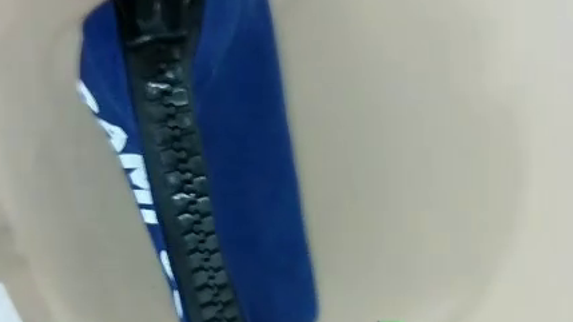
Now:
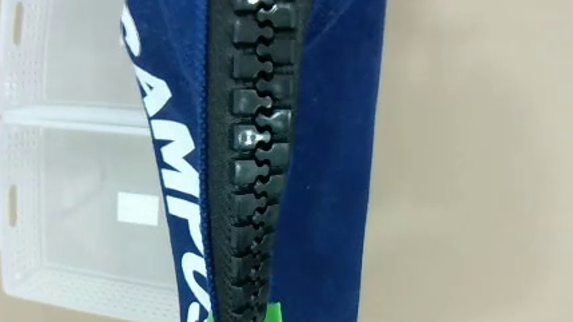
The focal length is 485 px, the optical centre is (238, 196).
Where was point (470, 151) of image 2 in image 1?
[370, 166]
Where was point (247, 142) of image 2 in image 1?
moved
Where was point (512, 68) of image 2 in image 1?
out of view
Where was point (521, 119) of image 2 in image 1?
[449, 72]
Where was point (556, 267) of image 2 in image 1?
[560, 274]
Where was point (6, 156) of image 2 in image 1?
out of view
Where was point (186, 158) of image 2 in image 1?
moved
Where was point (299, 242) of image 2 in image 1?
moved
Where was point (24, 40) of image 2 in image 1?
out of view
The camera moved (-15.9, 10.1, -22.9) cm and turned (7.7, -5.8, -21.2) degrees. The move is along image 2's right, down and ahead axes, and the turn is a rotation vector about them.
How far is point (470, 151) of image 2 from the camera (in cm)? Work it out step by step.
Match in image 1: (370, 166)
Lens distortion: too large to triangulate
Depth ~ 49.0 cm
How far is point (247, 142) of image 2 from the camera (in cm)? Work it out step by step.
Match in image 1: it moved, so can't triangulate
Depth ~ 9.5 cm
